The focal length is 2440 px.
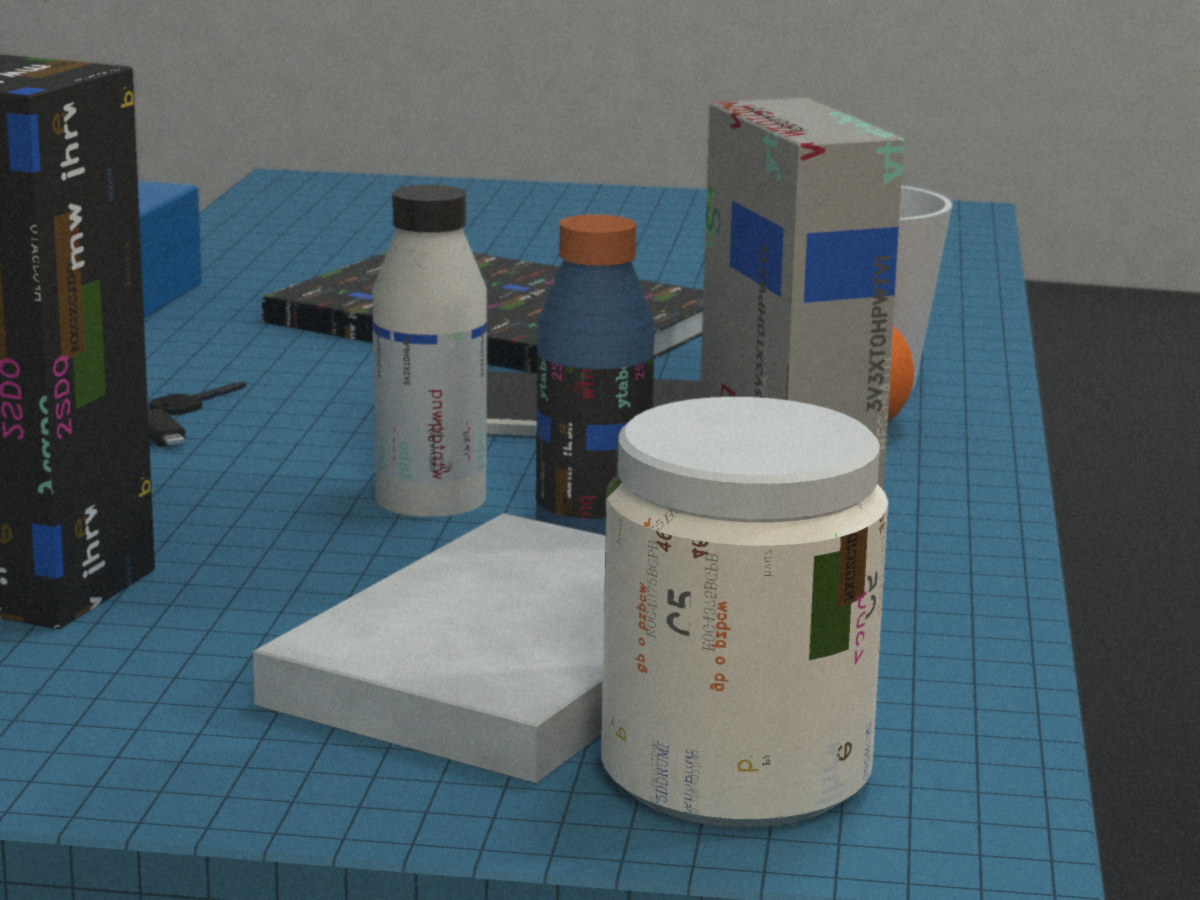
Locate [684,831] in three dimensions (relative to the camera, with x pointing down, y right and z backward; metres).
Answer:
(0.117, 0.026, -0.748)

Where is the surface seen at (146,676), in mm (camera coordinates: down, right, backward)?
(79, -158, -850)

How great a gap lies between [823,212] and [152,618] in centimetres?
28.8

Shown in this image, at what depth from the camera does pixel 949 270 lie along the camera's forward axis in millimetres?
1410

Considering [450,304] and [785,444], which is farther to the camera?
[450,304]

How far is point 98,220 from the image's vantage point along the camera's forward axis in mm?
874

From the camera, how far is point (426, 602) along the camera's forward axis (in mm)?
863

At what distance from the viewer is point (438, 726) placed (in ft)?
2.590

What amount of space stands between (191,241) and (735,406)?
2.044 ft

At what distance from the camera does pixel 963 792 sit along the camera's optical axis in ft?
2.547

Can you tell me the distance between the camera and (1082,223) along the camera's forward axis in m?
3.898

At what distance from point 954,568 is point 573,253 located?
19.5 centimetres

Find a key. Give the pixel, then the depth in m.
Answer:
(192, 401), 1.140 m

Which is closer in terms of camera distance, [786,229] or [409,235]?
[786,229]

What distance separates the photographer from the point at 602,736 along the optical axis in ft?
2.549

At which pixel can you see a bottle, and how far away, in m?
(430, 360), 0.985 m

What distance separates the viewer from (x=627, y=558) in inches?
29.06

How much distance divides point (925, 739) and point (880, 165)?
0.702ft

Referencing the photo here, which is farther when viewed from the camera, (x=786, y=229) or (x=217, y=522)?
(x=217, y=522)
